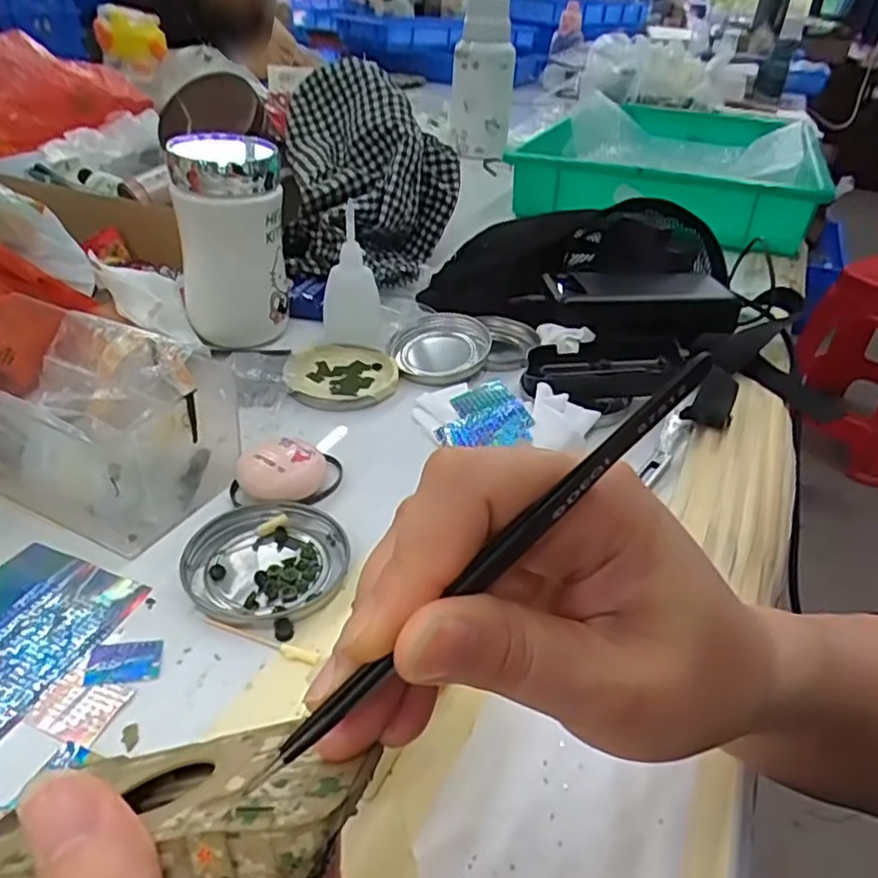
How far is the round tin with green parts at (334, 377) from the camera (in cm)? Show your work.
Edge pixels: (283, 376), (399, 376)
Real span ≈ 8.4 cm
Apparent span = 399 - 283 = 116 px
Focal length ≈ 670 px
Distance = focal length * real span / apparent span = 670 * 8.4 / 116 = 48.5 cm
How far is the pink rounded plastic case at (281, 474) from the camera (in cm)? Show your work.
Edge pixels: (236, 470), (327, 470)
Real span ≈ 5.1 cm
Apparent span = 327 - 236 = 91 px
Distance = focal length * real span / apparent span = 670 * 5.1 / 91 = 37.5 cm
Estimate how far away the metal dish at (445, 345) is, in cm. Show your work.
Edge pixels: (387, 348), (491, 348)
Real span ≈ 8.0 cm
Apparent span = 491 - 387 = 104 px
Distance = focal length * real span / apparent span = 670 * 8.0 / 104 = 51.5 cm
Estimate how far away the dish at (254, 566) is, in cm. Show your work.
Edge pixels: (178, 566), (349, 566)
Real span ≈ 8.5 cm
Apparent span = 349 - 178 = 171 px
Distance = focal length * real span / apparent span = 670 * 8.5 / 171 = 33.3 cm
